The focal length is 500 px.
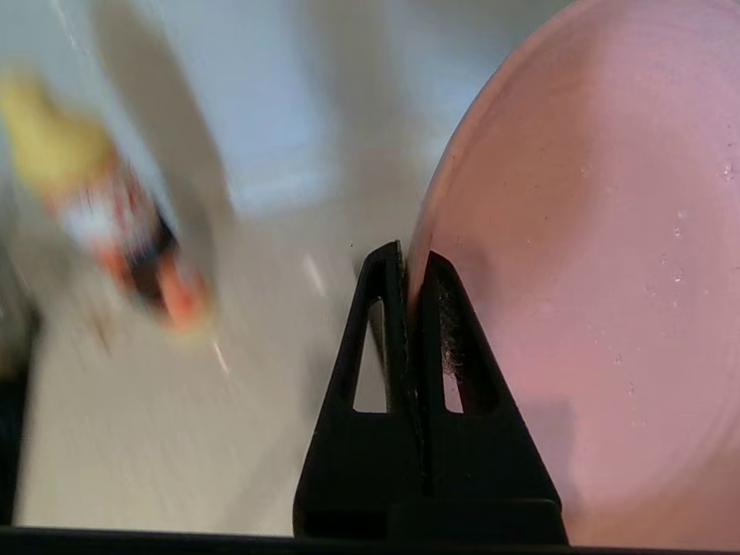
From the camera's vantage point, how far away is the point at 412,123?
1.594 feet

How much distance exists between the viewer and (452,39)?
43.2cm

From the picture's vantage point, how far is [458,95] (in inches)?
18.65

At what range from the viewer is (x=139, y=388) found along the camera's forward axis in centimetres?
40.7

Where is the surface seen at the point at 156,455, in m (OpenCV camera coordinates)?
(-0.162, 0.135, 0.369)

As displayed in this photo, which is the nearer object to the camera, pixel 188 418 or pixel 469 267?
pixel 469 267

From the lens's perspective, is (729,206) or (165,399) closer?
(729,206)

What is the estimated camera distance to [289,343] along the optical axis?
1.389ft

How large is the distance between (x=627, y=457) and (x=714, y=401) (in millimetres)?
45

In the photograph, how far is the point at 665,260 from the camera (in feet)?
0.645

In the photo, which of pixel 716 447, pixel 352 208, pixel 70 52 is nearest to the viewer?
pixel 716 447

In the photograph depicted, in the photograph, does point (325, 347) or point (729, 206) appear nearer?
point (729, 206)

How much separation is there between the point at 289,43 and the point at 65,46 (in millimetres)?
170

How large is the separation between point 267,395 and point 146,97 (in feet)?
0.881

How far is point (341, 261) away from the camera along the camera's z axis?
0.474 meters

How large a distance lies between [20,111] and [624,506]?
0.360 m

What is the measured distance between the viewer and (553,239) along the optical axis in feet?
0.577

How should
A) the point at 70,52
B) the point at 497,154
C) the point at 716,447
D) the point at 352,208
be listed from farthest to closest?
the point at 352,208, the point at 70,52, the point at 716,447, the point at 497,154

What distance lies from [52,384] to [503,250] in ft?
1.367

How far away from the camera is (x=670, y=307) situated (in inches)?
7.82

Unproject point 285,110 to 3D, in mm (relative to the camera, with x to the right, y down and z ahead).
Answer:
(-76, -151, 450)

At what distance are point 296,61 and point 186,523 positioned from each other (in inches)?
14.46

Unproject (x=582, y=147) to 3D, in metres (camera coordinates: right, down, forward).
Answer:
(0.073, -0.045, 0.174)
